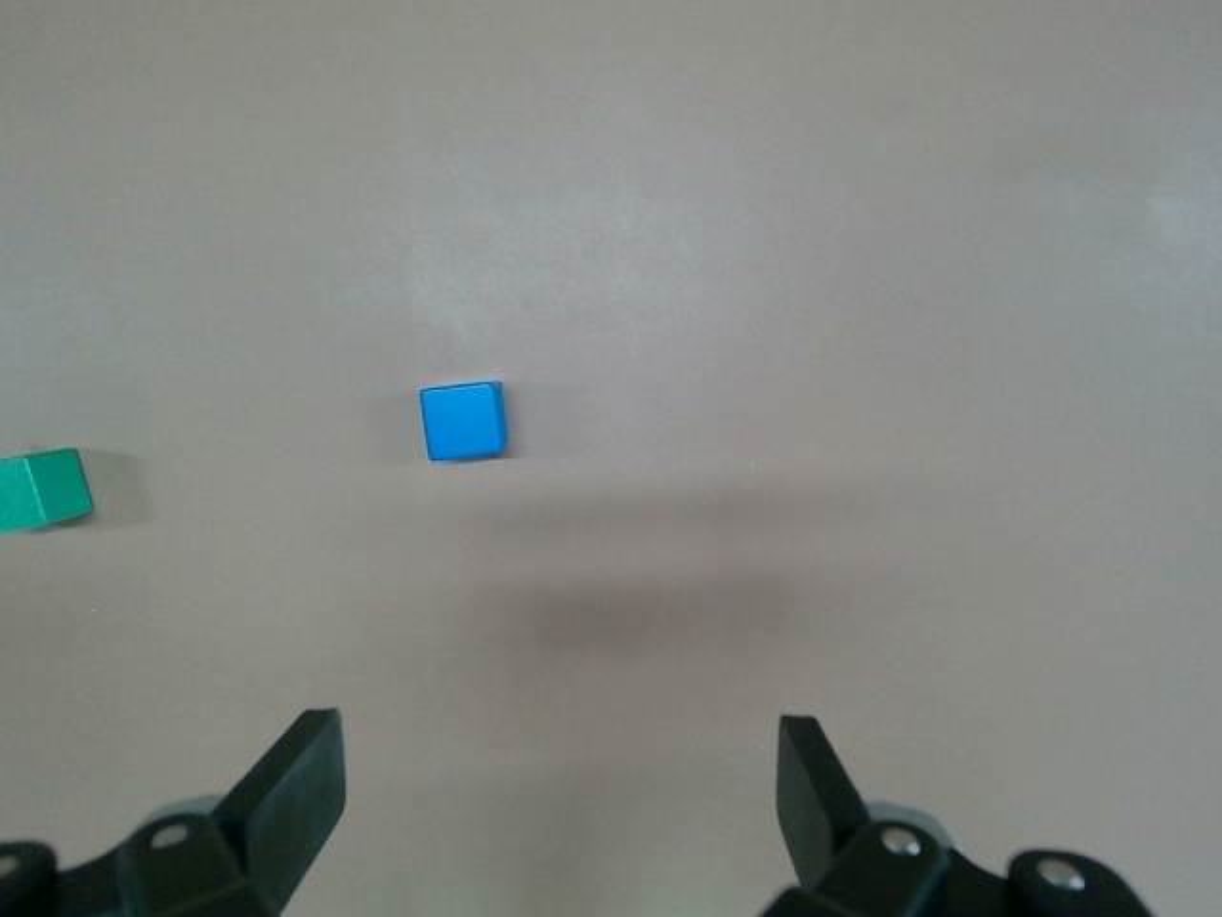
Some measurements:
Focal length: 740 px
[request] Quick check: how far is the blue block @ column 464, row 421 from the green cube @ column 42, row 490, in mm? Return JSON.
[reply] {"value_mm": 301}
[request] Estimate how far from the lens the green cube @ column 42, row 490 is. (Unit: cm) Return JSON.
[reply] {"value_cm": 51.2}
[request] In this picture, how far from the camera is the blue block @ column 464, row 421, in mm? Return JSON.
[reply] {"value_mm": 509}
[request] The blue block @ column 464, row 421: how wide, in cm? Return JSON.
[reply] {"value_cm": 5.6}
